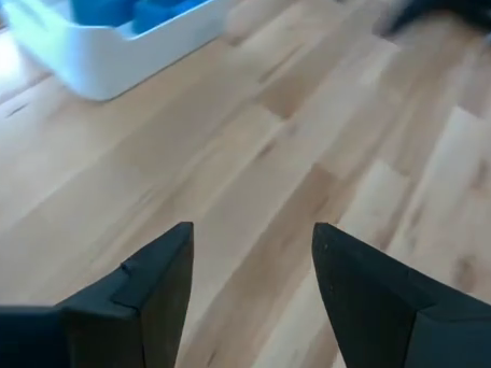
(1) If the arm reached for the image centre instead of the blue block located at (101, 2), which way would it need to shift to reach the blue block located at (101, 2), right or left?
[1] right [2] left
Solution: 2
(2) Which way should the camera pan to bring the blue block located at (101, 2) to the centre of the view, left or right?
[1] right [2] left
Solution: 2
